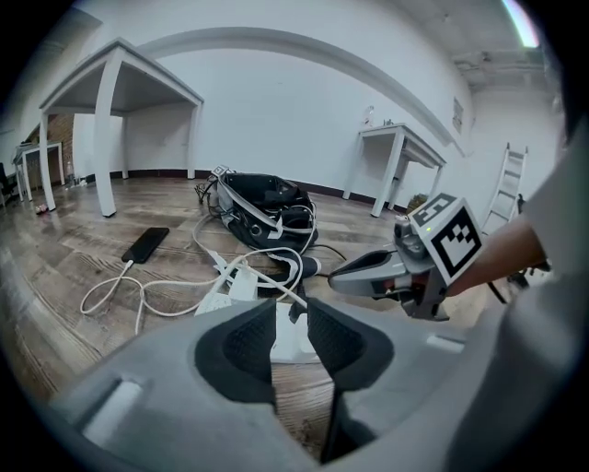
Farther one, the spot at pixel column 317, row 143 or the spot at pixel column 301, row 282? Answer in a sentence.
I'd go with the spot at pixel column 317, row 143.
Given the spot at pixel column 211, row 131 and the spot at pixel column 411, row 206, return the one closer to the camera. Answer in a sentence.
The spot at pixel column 211, row 131 is closer.
Out of the spot at pixel column 264, row 283 and the spot at pixel column 415, row 186, which is closer in? Answer in a sentence.
I'd say the spot at pixel column 264, row 283.
How distant is the spot at pixel column 415, row 186 from the spot at pixel column 301, row 282? Tell me briefly.
Straight line: 92.4 inches.
Compute the depth of the spot at pixel column 282, row 255 in camera coordinates. Tell me briefly.
Estimated at 13.4 inches.
Say how far the spot at pixel column 264, row 283 is from the spot at pixel column 317, row 143. Answer in a sentence.
They're about 54.9 inches apart.
What's the length of the vector from the spot at pixel column 211, row 131 to the spot at pixel column 282, row 255? Tell me briefly.
approx 55.0 inches
